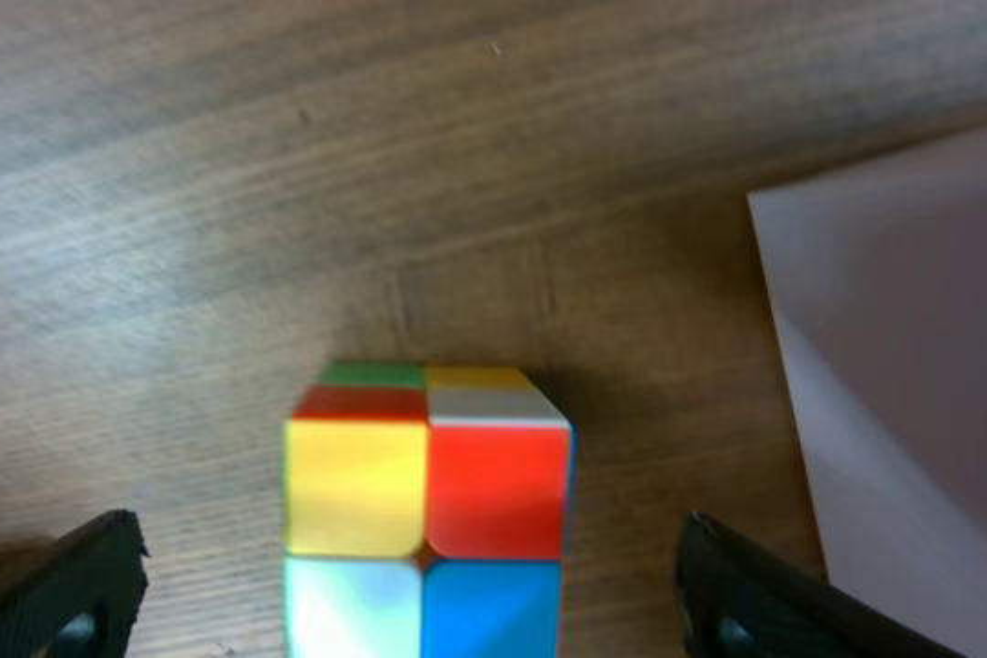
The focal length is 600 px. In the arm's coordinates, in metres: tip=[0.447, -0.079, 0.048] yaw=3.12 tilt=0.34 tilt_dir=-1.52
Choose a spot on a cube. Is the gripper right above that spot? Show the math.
Cube: at (428, 485)
Where the gripper would land: (407, 514)
Offset right in the picture ≈ 0.004 m
Offset up in the picture ≈ 0.005 m
Picture right, in the arm's axes = (cos(yaw), sin(yaw)) = (cos(3.12), sin(3.12)) = (-1.000, 0.022)
Picture up, in the arm's axes = (-sin(yaw), cos(yaw)) = (-0.022, -1.000)
Move = offset right × picture right + offset up × picture up = 0.004 × (-1.000, 0.022) + 0.005 × (-0.022, -1.000) = (-0.004, -0.005) m
Target = tip + move = (0.447, -0.079) + (-0.004, -0.005) = (0.443, -0.084) m
Distance to move = √((-0.004)² + (-0.005)²) = 0.006 m
Lined up (within 0.02 m)? 0.006 < 0.02, so yes
